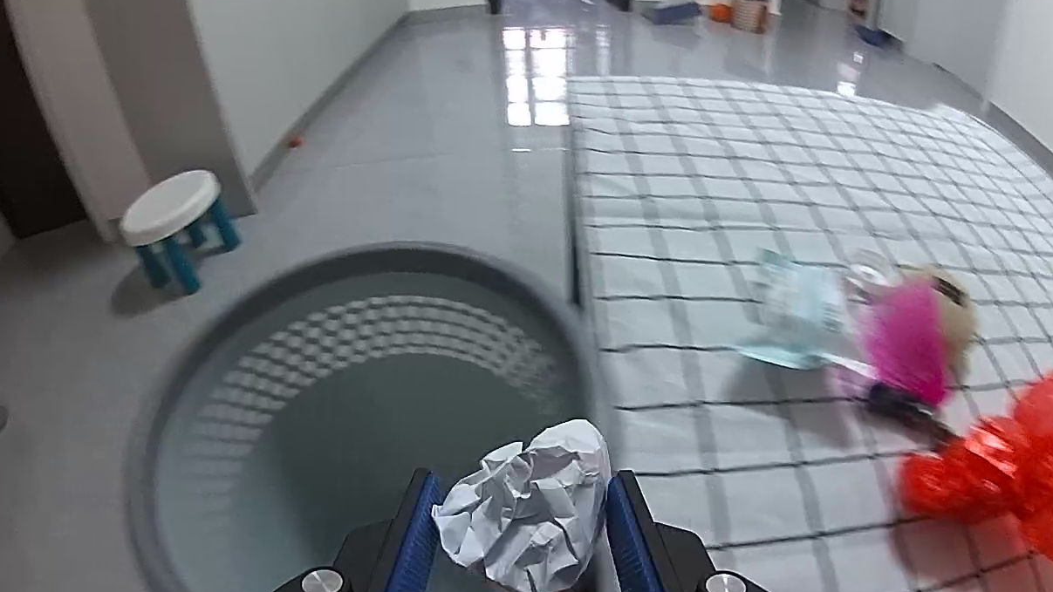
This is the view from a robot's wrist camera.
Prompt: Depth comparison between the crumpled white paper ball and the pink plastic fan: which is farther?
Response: The pink plastic fan

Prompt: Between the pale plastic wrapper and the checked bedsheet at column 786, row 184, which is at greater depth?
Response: The checked bedsheet

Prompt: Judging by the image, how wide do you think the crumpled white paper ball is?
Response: Around 37 mm

